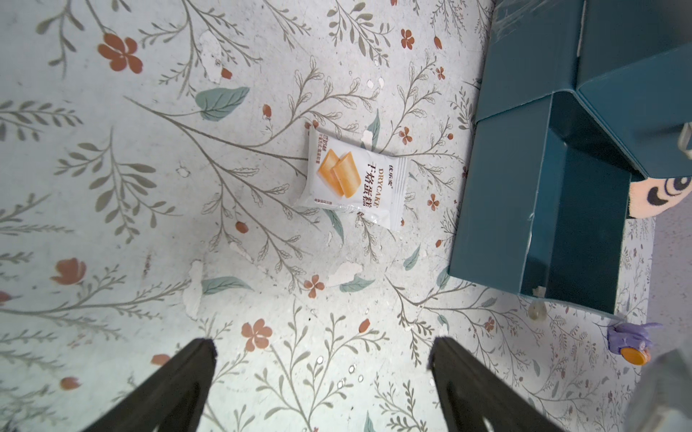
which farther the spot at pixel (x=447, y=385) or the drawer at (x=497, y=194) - the drawer at (x=497, y=194)
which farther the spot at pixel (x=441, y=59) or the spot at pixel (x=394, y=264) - the spot at pixel (x=441, y=59)
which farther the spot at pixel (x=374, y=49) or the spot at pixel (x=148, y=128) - the spot at pixel (x=374, y=49)
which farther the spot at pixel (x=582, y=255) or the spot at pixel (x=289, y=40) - the spot at pixel (x=582, y=255)
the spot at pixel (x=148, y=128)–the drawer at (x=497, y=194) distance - 25 centimetres
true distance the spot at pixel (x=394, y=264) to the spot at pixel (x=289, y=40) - 17 centimetres
